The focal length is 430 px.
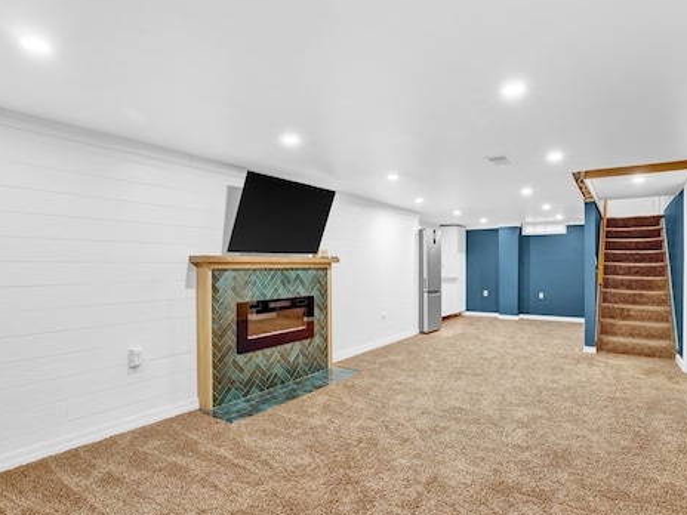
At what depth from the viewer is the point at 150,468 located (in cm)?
274

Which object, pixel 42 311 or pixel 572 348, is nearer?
pixel 42 311

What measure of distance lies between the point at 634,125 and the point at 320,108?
2.22 m

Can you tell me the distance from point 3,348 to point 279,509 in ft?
6.67

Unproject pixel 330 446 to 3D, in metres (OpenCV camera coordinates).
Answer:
(-0.09, 1.35, 3.03)

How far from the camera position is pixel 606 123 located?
9.76 feet

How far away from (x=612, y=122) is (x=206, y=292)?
3455mm

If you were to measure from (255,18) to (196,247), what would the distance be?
259cm

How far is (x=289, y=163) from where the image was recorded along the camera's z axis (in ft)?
13.5

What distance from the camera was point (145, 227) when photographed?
11.7 feet

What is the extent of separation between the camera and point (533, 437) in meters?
3.15

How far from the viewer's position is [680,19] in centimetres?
172

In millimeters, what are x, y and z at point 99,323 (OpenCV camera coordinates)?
(-1822, 497, 3244)

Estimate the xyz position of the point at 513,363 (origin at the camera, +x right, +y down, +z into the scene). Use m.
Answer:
(2.22, 1.39, 5.52)

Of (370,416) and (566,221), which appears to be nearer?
(370,416)

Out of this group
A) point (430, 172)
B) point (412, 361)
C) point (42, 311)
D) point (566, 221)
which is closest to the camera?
point (42, 311)

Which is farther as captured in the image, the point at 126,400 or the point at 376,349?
the point at 376,349

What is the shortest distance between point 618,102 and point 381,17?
5.80 feet

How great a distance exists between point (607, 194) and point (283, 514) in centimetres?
573

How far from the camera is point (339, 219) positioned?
583 cm

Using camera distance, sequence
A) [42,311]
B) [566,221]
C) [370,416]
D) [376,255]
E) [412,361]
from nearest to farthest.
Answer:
[42,311]
[370,416]
[412,361]
[376,255]
[566,221]

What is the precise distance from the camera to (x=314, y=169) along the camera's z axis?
171 inches

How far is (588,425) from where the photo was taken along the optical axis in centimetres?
337
